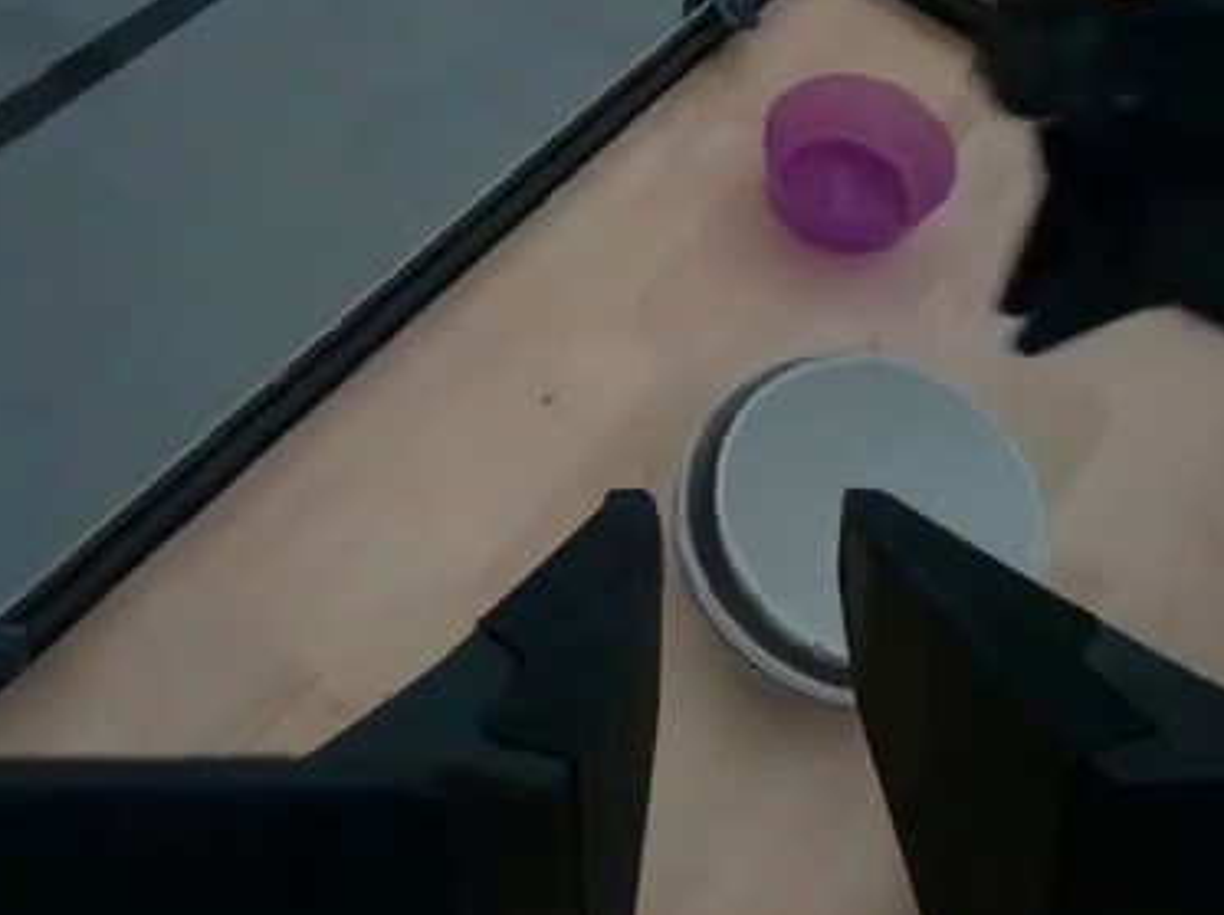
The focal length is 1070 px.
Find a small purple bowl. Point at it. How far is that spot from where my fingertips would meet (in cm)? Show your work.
Where the fingertips would meet: pixel (763, 540), depth ≈ 11.0 cm
Small purple bowl: pixel (858, 142), depth ≈ 70.3 cm
Forward = object depth − fingertip depth = 70.3 − 11.0 = 59.3 cm
Right of the fingertips ≈ 11.8 cm
Down from the fingertips ≈ -15.9 cm
Distance = √(forward² + right² + down²) = √(59.3² + 11.8² + (-15.9)²) = 62.5 cm
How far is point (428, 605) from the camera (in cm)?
52.0
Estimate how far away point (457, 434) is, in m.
0.57
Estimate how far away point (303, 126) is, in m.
1.61
